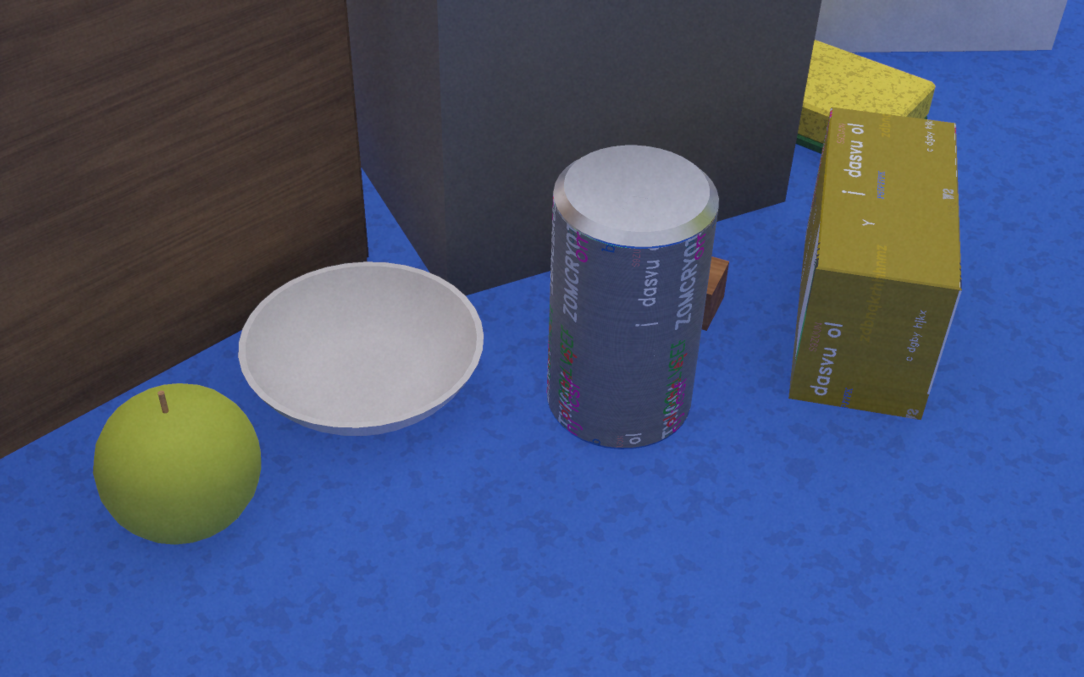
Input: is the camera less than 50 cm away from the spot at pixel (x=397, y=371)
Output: No
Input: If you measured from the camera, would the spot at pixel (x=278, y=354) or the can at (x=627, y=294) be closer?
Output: The can at (x=627, y=294)
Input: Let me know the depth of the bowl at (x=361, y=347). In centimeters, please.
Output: 62.3 cm
